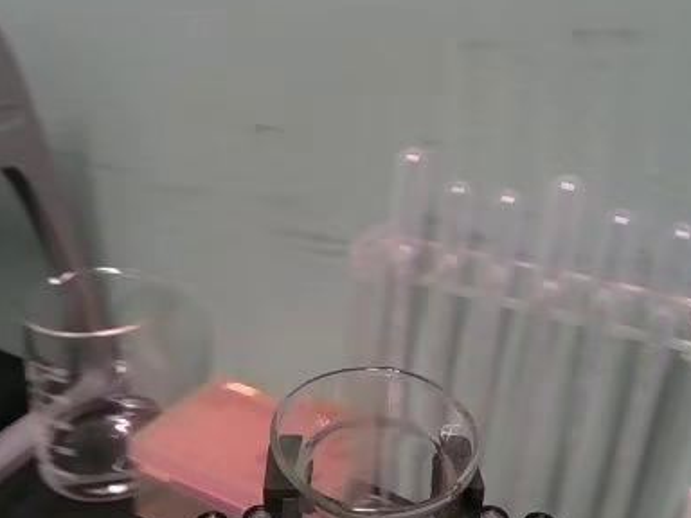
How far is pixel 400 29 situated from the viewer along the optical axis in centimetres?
35.1

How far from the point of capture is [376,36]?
358 mm

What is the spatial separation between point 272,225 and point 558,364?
0.592ft

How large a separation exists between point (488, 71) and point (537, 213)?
0.240ft

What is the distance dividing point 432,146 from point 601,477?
0.20 metres

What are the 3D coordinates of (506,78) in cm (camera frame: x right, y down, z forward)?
(7.7, -8.7, 33.7)

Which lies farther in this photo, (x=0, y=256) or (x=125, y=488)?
(x=0, y=256)

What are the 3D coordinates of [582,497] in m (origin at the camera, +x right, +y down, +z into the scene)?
(0.128, 0.129, 0.388)

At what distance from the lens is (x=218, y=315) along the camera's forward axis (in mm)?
467

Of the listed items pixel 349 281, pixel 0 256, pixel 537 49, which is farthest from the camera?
pixel 0 256

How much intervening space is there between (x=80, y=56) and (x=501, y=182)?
280 millimetres

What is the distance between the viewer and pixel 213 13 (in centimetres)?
39.5

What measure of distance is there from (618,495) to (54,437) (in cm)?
31.5

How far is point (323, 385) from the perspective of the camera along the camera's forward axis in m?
0.17

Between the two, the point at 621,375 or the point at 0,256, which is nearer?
the point at 621,375

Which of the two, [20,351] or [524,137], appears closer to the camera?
[524,137]

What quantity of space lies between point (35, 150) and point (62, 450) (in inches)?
6.92

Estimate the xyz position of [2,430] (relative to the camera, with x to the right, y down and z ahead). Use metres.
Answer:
(-0.233, 0.117, 0.480)

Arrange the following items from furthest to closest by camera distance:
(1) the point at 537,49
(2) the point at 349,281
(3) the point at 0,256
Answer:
(3) the point at 0,256 → (2) the point at 349,281 → (1) the point at 537,49

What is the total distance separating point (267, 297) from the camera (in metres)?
0.45

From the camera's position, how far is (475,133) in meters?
0.35

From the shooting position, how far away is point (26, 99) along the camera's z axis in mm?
395

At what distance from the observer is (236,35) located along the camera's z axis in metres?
0.39
